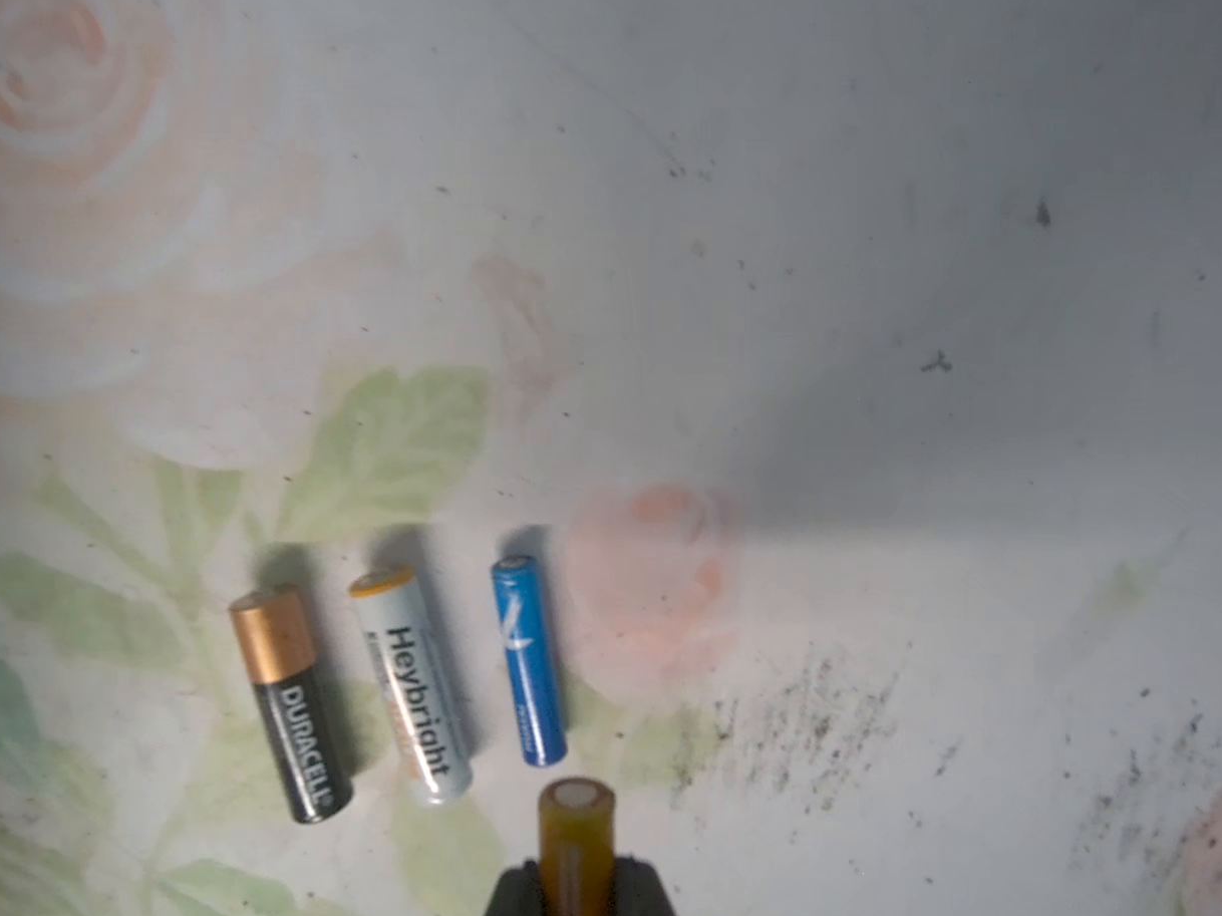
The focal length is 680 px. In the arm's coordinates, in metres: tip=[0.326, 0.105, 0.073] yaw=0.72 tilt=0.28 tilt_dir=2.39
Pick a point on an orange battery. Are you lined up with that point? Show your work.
Orange battery: at (577, 820)
Where the gripper would land: (560, 885)
Offset right in the image ≈ 0.002 m
Offset up in the image ≈ 0.014 m
Image right, in the arm's axes = (cos(yaw), sin(yaw)) = (cos(0.72), sin(0.72)) = (0.752, 0.659)
Image up, in the arm's axes = (-sin(yaw), cos(yaw)) = (-0.659, 0.752)
Move = offset right * image right + offset up * image up = 0.002 * (0.752, 0.659) + 0.014 * (-0.659, 0.752) = (-0.008, 0.012) m
Target = tip + move = (0.326, 0.105) + (-0.008, 0.012) = (0.318, 0.117) m
Distance to move = sqrt((-0.008)^2 + 0.012^2) = 0.014 m
Lined up (within 0.02 m)? 0.014 < 0.02, so yes
